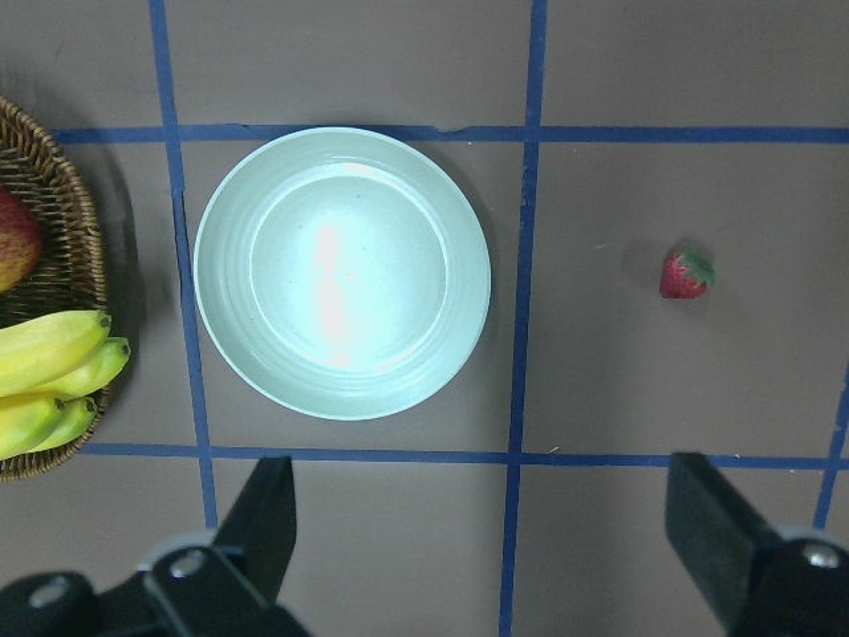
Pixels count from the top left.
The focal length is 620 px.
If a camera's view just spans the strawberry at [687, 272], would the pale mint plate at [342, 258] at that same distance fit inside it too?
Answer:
No
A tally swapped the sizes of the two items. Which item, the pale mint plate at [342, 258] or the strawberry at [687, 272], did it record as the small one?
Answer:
The pale mint plate
